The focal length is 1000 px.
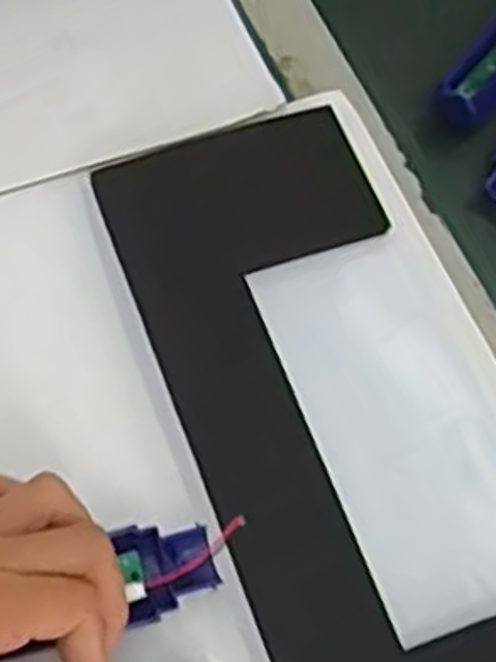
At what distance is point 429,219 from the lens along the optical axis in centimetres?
53.1

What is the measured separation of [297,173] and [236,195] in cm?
3.4

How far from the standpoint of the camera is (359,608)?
444 mm

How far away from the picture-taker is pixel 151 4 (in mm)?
538

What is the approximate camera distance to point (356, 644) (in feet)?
1.43

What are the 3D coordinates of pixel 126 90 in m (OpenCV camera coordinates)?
(-0.064, -0.127, 0.518)

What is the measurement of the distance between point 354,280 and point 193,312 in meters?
0.08

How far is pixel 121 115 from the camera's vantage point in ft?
1.68

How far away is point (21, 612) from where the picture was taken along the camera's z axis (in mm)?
335

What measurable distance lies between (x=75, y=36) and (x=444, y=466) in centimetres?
28.8

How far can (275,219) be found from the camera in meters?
0.51

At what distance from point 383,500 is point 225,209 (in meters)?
0.16

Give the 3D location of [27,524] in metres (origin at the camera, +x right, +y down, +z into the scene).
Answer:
(-0.082, 0.071, 0.368)

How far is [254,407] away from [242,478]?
0.04 m

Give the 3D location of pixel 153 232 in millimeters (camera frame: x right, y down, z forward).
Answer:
(-47, -49, 494)

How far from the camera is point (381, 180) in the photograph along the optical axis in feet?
1.73

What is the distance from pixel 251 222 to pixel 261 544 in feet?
0.52

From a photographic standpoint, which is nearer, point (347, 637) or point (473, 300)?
point (347, 637)

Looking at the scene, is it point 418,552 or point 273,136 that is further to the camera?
point 273,136

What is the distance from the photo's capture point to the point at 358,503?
461 mm
